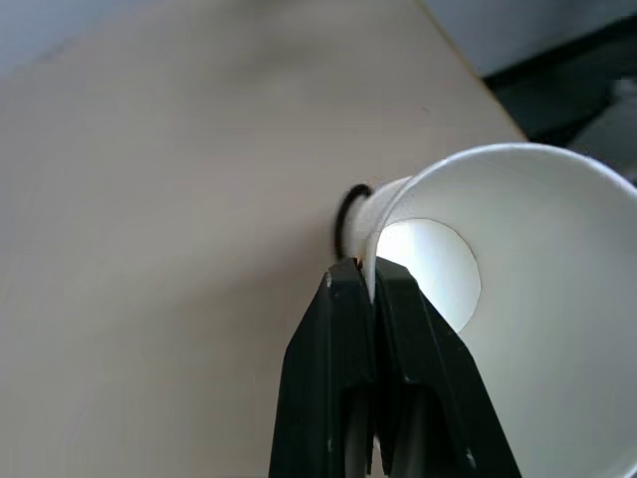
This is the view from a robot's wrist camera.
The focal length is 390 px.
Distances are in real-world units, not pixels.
**Can you estimate how far the point at (566, 25) is from the point at (396, 285)?**
123.3 cm

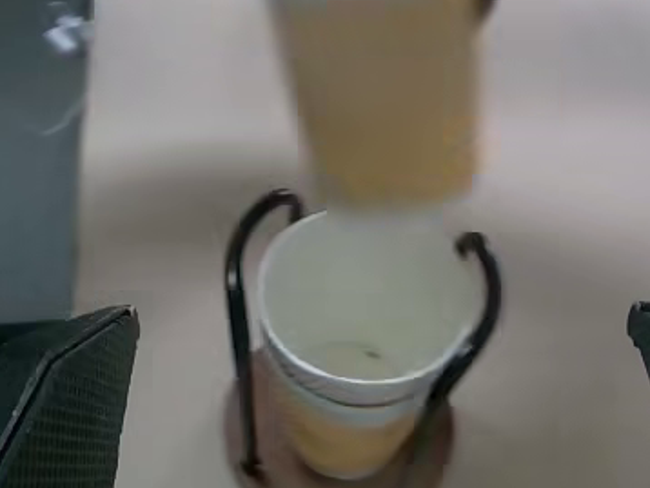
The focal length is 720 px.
**Can you estimate how far the point at (451, 352) is from the point at (124, 13)?**
37.8 cm

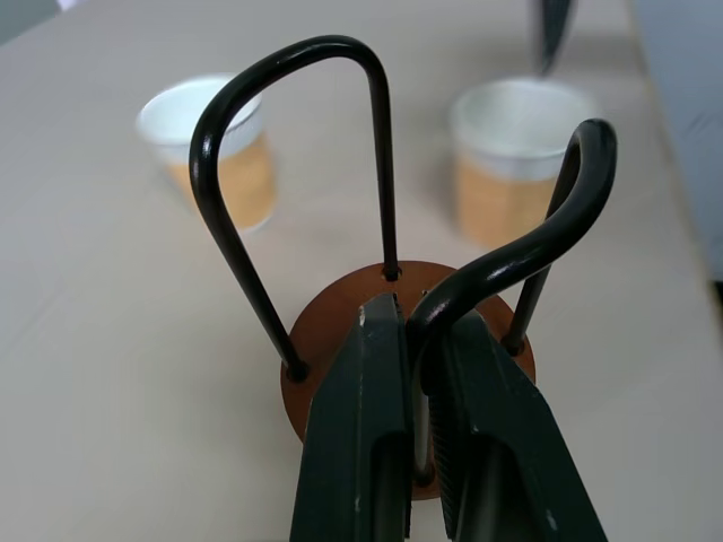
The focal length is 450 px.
**Can you estimate how far the point at (514, 171) is from the point at (637, 67)?**
26.3 cm

